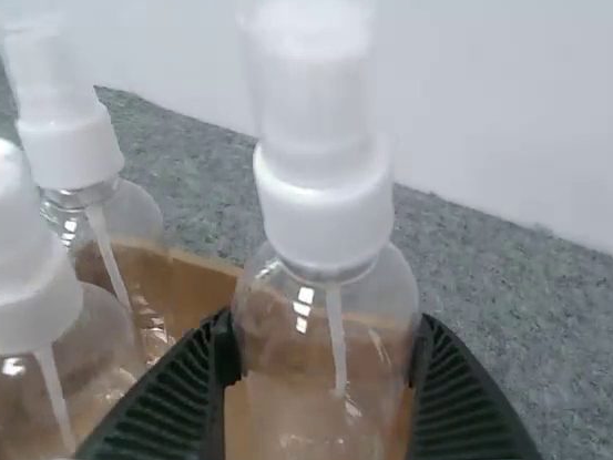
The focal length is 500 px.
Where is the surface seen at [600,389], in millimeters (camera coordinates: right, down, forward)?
(130, 70, 222)

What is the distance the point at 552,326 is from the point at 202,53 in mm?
284

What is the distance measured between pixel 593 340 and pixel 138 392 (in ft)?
0.729

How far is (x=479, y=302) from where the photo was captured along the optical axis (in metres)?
0.250

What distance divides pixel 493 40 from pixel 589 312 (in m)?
0.152

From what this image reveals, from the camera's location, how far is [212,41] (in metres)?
0.349

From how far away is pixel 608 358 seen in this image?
0.232 meters

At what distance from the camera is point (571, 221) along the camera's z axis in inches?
12.69

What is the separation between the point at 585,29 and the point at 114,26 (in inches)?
12.26

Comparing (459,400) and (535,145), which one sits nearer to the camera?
(459,400)

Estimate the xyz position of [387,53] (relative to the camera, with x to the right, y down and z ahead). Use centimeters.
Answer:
(4.9, -10.7, 30.2)

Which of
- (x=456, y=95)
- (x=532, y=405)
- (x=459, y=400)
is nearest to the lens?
(x=459, y=400)

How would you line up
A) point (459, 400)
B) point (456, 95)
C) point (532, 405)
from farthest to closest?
point (456, 95)
point (532, 405)
point (459, 400)

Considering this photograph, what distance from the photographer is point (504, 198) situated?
13.22 inches

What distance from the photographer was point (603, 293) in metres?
0.258

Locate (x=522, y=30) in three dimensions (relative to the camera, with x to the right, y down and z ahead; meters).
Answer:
(0.115, -0.107, 0.265)

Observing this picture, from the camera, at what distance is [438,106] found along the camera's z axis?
314 millimetres

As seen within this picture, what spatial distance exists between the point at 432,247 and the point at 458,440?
0.639ft

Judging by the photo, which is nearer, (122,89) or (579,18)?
(579,18)

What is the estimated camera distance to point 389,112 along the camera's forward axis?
33.1 cm

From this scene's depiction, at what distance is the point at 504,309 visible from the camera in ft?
0.811

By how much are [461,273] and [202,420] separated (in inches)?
7.77

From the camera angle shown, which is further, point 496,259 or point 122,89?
point 122,89
